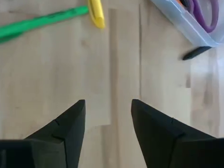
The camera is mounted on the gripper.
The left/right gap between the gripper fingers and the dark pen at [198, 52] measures 14 cm to the right.
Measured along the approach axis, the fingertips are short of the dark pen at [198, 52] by 14 cm.
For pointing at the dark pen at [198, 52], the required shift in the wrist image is up.
